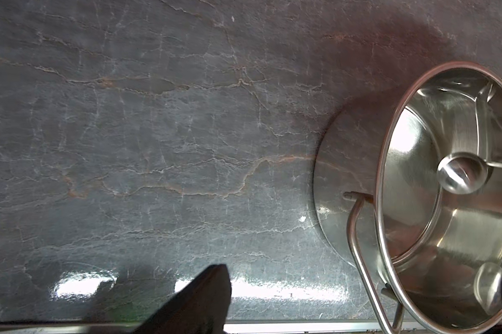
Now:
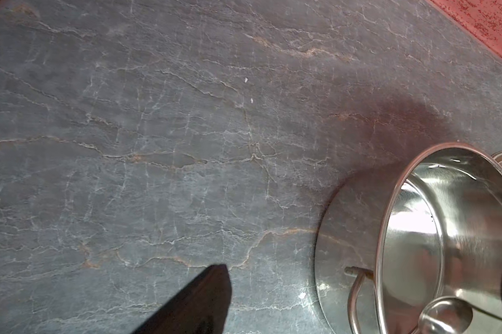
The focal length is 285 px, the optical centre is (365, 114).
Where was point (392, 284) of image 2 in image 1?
[390, 206]
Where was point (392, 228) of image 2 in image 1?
[391, 154]
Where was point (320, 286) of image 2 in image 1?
[320, 210]
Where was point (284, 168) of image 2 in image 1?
[276, 94]
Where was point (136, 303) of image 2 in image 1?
[132, 229]
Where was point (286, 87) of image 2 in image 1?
[272, 3]
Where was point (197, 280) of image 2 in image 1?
on the gripper
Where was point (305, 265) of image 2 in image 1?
[304, 190]
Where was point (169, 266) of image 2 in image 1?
[161, 194]
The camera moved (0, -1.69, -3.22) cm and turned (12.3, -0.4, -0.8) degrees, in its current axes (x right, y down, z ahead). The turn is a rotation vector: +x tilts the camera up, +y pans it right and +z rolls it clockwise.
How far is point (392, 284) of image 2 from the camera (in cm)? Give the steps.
Match in image 1: (390, 206)
Lens distortion: small, but non-square pixels can throw off triangulation
Depth ≈ 43.7 cm
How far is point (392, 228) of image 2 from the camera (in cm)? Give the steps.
Match in image 1: (391, 154)
Lens distortion: small, but non-square pixels can throw off triangulation
Depth ≈ 46.2 cm
